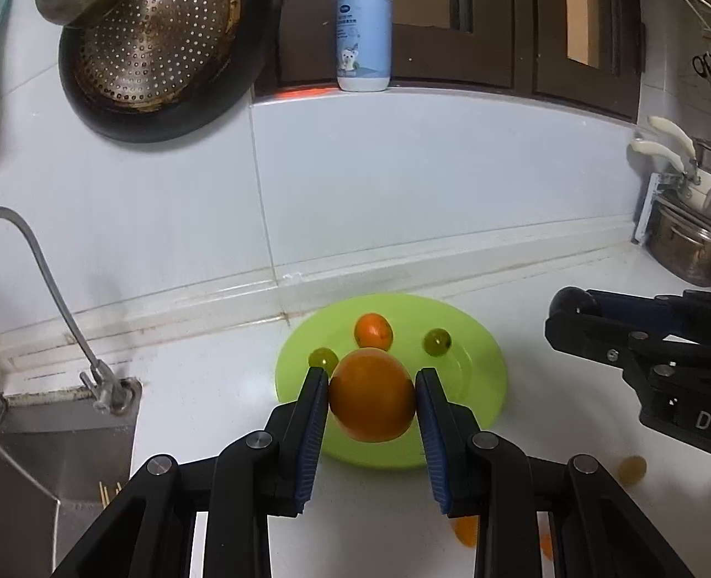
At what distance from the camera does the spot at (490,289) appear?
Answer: 0.44 m.
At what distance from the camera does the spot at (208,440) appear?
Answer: 0.27 m.
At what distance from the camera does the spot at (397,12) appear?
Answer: 0.33 m.
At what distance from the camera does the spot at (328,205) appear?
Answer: 0.37 m.
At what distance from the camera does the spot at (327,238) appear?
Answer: 0.39 m.
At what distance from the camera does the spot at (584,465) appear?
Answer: 0.06 m.
